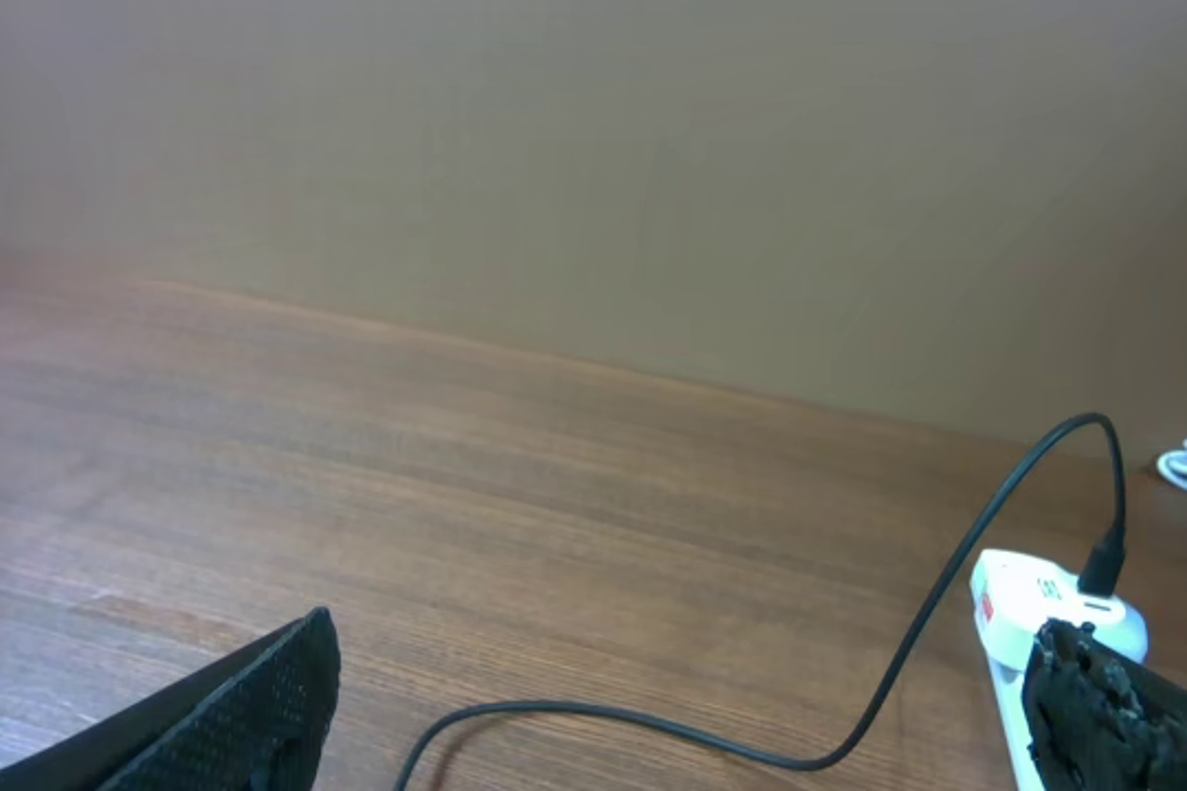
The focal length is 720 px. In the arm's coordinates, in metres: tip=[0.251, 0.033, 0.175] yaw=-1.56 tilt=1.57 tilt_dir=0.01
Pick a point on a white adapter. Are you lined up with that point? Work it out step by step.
White adapter: pixel (1021, 583)
Where the gripper would land if lowered straight down: below the image
Error right in the image ≈ 0.178 m
Error up in the image ≈ 0.199 m
Image right, in the arm's axes = (cos(yaw), sin(yaw)) = (cos(-1.56), sin(-1.56)) = (0.011, -1.000)
Image up, in the arm's axes = (-sin(yaw), cos(yaw)) = (1.000, 0.011)
Move = error right × image right + error up × image up = 0.178 × (0.011, -1.000) + 0.199 × (1.000, 0.011) = (0.201, -0.176) m
Target = tip + move = (0.251, 0.033) + (0.201, -0.176) = (0.452, -0.143) m
Length of the move = √(0.201² + (-0.176)²) = 0.267 m
Lined up (within 0.02 m)? 0.267 ≥ 0.02, so no
